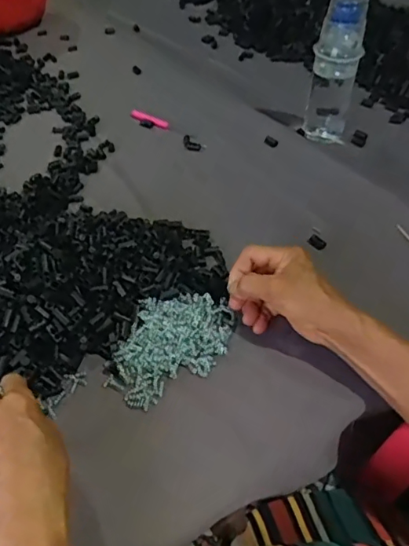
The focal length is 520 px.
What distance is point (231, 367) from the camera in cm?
47.5

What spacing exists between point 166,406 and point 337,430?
0.489 ft

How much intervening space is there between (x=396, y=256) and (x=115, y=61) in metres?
0.60

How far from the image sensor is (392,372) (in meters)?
0.43

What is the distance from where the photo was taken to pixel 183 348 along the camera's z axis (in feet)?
1.55

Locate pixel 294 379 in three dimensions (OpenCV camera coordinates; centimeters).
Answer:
(8.1, 9.6, 46.7)

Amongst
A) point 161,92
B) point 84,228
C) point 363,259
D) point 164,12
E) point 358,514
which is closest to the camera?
point 358,514

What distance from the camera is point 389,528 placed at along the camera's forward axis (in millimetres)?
469

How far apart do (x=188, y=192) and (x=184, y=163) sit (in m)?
0.04

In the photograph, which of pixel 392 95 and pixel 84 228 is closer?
pixel 84 228

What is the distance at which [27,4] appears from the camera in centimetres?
93.6

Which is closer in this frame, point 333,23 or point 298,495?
point 298,495

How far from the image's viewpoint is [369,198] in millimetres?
647

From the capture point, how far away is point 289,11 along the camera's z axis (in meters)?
1.03

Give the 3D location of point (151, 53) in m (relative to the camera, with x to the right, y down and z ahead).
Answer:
(-0.096, -0.389, 0.946)

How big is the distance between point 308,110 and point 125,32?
427 mm

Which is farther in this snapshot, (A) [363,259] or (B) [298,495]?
(A) [363,259]

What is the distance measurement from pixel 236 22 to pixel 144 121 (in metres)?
0.45

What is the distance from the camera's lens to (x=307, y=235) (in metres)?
0.62

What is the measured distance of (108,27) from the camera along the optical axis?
1.01 m

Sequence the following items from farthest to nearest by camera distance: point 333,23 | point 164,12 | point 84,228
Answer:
point 164,12 > point 333,23 > point 84,228

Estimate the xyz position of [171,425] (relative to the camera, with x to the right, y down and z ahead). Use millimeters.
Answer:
(-29, 133, 442)

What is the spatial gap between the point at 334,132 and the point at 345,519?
546 millimetres
